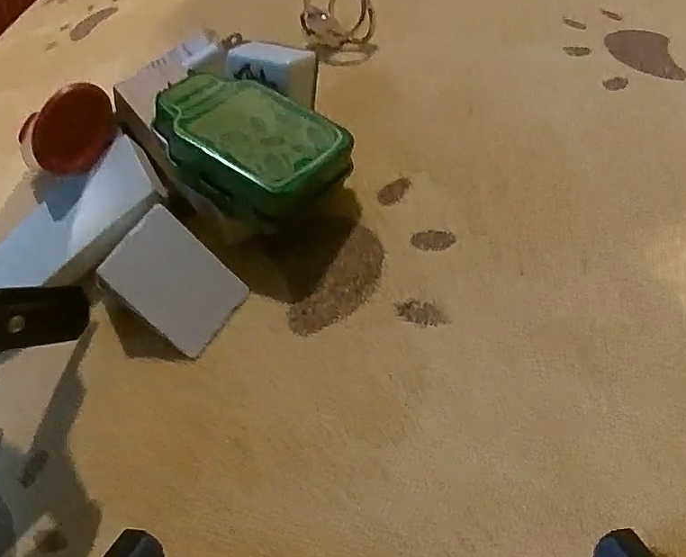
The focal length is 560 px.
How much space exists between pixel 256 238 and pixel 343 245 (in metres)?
0.034

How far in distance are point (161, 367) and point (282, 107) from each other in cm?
10.0

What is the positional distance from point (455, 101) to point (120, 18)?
0.901ft

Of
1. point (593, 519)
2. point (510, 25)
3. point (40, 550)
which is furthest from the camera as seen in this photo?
point (510, 25)

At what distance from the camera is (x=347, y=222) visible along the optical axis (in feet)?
0.656

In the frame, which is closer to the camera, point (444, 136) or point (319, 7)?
point (444, 136)

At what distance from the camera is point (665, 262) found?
0.166m

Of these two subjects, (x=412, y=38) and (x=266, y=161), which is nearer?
(x=266, y=161)

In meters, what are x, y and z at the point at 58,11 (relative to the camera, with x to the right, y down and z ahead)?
(-0.257, -0.254, 0.417)

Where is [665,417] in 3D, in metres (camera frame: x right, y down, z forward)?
(0.095, 0.038, 0.139)

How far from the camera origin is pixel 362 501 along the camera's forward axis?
14.6 cm

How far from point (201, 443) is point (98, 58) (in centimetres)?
28.5

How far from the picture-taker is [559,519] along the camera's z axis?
0.431ft

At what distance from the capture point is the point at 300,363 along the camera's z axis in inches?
6.83

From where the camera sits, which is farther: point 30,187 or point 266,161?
point 30,187

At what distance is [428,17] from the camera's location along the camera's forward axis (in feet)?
0.871

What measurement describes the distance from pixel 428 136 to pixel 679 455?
148 millimetres

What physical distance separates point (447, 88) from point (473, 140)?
1.41 inches

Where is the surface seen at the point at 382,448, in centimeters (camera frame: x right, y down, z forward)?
(1.1, 4.8, 15.3)

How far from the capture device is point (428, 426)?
15.4cm

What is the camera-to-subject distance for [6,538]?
6.34 inches

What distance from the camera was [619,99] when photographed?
211mm

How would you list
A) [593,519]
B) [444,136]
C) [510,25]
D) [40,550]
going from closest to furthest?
[593,519], [40,550], [444,136], [510,25]
